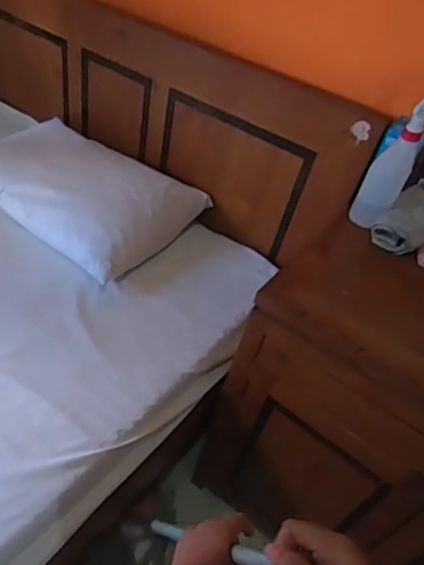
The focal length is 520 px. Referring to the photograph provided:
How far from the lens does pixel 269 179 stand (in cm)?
120.4

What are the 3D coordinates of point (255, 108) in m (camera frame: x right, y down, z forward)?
(0.078, -0.345, 1.142)

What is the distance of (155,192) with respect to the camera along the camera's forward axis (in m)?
1.227

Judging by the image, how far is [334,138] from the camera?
1085 mm

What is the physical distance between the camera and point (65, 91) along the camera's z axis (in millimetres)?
1443

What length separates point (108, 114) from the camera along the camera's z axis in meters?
1.390

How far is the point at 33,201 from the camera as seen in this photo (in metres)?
1.190

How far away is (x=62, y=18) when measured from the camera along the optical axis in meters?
1.331

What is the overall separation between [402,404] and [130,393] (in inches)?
18.07

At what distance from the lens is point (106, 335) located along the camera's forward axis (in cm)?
104.1

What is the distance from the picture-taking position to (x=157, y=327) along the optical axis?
1076 mm

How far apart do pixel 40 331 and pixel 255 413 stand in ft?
1.523

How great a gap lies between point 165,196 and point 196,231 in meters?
0.132

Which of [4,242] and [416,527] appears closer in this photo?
[416,527]

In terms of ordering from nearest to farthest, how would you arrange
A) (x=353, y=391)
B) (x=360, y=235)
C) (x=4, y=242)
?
(x=353, y=391) < (x=360, y=235) < (x=4, y=242)

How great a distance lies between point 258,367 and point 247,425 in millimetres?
183

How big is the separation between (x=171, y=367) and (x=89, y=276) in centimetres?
28.3

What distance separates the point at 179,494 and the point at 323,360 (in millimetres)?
664

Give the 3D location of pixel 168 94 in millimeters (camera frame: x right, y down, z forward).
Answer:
(-111, -421, 1255)

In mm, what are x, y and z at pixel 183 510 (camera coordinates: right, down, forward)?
(-73, 598, 1293)

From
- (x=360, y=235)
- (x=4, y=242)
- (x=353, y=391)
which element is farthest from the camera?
(x=4, y=242)

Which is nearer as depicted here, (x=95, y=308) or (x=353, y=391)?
(x=353, y=391)

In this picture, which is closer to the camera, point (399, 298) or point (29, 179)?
point (399, 298)
